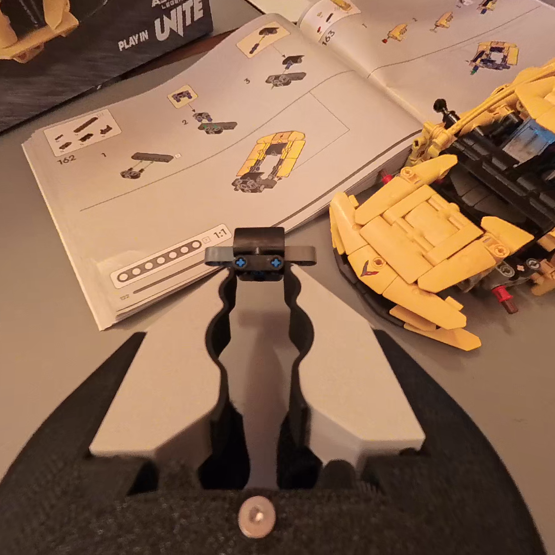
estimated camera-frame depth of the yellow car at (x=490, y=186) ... 7.1 inches
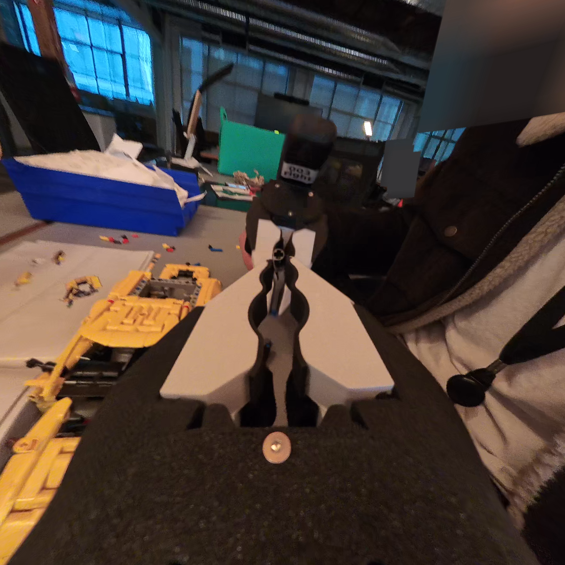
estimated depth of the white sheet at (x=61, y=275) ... 13.0 inches
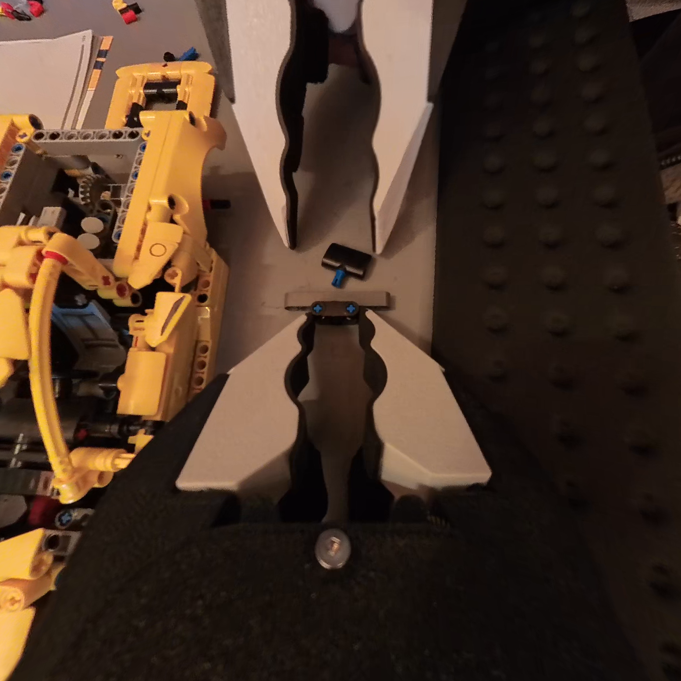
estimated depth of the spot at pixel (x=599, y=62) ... 6.3 inches
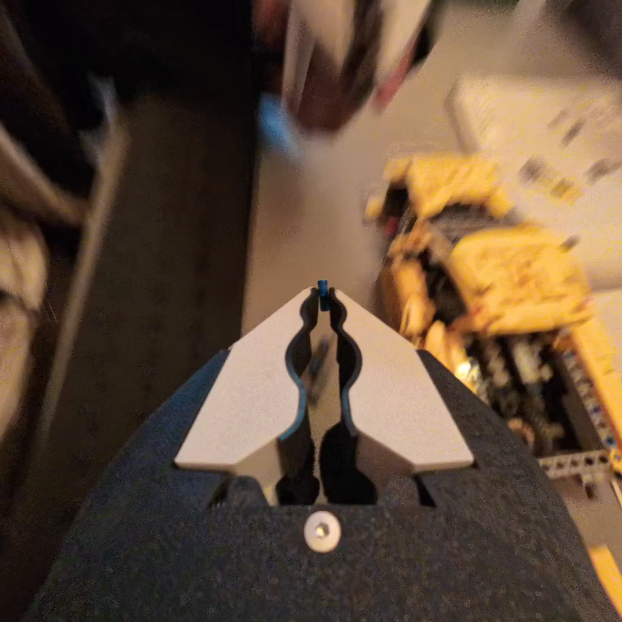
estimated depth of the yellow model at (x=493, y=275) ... 6.5 inches
